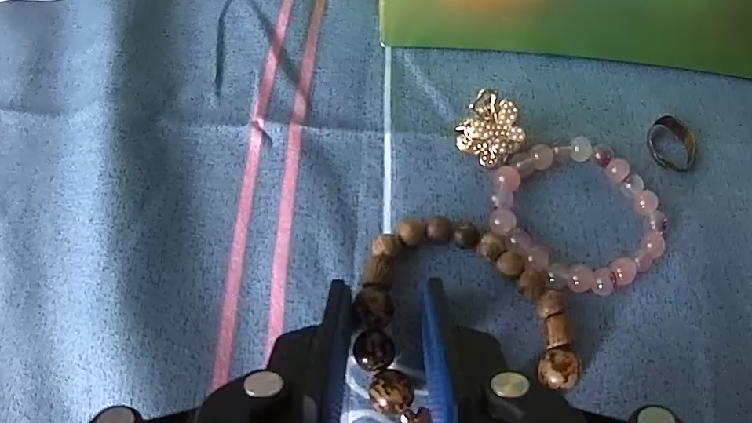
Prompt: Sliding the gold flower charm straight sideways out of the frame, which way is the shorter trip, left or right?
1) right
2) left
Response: 1

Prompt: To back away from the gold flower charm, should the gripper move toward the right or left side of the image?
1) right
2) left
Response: 2

